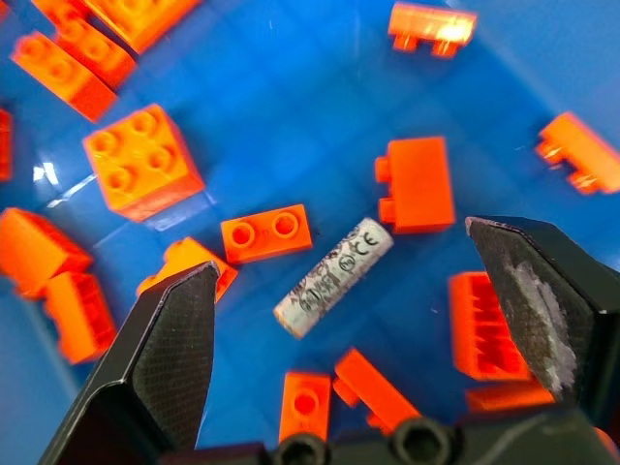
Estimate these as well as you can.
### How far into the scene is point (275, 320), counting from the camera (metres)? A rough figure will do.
The depth is 0.13 metres.

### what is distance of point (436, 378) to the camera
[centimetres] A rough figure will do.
Approximately 13 centimetres.

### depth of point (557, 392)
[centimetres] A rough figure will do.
Roughly 7 centimetres.

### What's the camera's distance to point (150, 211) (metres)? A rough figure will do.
0.14 metres from the camera.

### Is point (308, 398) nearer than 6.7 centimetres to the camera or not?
no

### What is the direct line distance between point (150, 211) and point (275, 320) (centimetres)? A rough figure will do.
Estimated: 6 centimetres.

